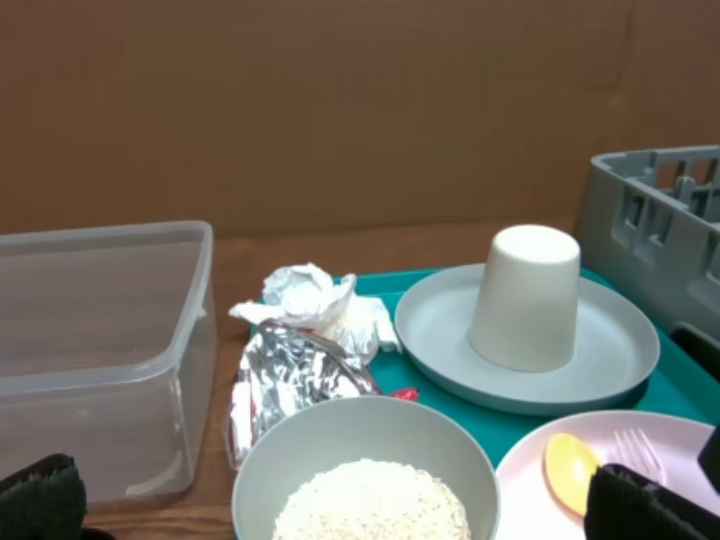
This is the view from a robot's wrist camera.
For this frame, decide whether the end effector is aligned with the foil wrapper at pixel (297,373) to within 5 cm. Return a boolean. -> False
Would the gripper still be short of the foil wrapper at pixel (297,373) after advancing 40 cm in the direction it points? Return a boolean. -> False
In this image, how far are the gripper's fingertips from the white plastic fork? -> About 26.3 cm
L/R offset to the yellow spoon from the tips? -> Right 12.6 cm
Robot, how far forward along the approach axis is the yellow spoon from your fingertips? -> About 14.8 cm
